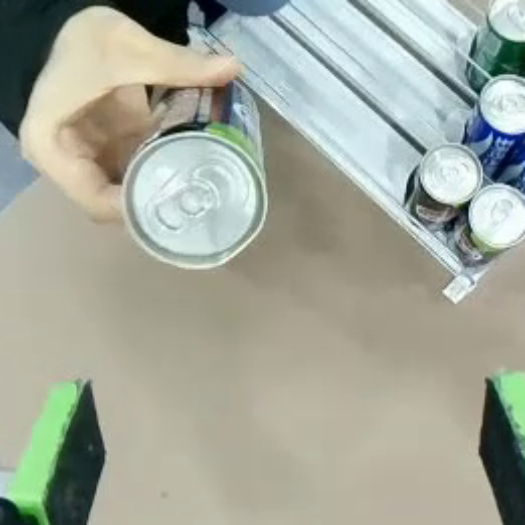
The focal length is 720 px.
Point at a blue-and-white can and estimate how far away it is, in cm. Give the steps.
Position in the image: (505, 115)
Edge pixels: (477, 104), (521, 139)
Apparent size = sqrt((521 - 477)^2 + (139 - 104)^2) = 56 px
Physical size: about 4.6 cm
Depth = focal length * physical size / apparent size = 720 * 4.6 / 56 = 59.1 cm
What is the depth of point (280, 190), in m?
0.709
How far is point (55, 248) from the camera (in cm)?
70.3
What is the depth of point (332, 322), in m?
0.669
